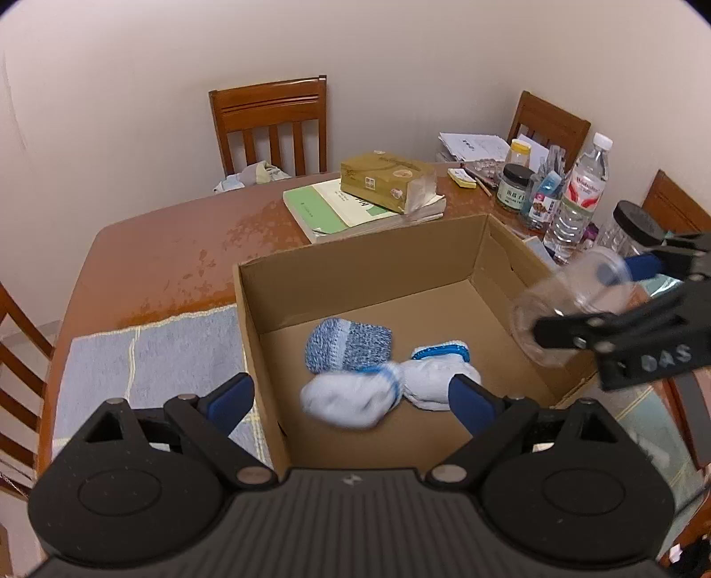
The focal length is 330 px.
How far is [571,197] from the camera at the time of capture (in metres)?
0.412

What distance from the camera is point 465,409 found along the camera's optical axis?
4.82 inches

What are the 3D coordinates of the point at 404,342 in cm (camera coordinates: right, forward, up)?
(5.7, 35.8, -4.7)

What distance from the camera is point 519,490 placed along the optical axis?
0.165 ft

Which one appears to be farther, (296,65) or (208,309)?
(296,65)

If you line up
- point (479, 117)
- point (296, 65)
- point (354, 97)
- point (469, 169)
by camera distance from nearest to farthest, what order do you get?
point (469, 169), point (296, 65), point (354, 97), point (479, 117)

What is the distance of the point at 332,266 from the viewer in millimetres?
326

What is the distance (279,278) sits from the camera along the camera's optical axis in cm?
31.1

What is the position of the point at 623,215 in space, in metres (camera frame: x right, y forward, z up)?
(0.368, 0.326, 0.113)

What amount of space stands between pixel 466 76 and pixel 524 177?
0.873 m

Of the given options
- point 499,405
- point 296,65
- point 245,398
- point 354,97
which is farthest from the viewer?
point 354,97

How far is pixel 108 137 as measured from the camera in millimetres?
791

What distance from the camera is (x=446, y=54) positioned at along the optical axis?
3.175ft

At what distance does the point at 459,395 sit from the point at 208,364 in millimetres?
283

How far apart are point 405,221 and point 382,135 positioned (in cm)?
84.0

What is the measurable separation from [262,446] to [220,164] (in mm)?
1050

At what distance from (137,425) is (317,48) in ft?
3.818

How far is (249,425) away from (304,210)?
0.336 meters

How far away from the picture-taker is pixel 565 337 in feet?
0.454

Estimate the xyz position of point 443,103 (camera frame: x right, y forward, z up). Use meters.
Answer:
(0.365, 1.126, 0.782)

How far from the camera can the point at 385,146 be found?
3.959 ft

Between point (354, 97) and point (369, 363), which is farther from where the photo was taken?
point (354, 97)

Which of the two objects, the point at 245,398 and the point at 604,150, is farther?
the point at 604,150
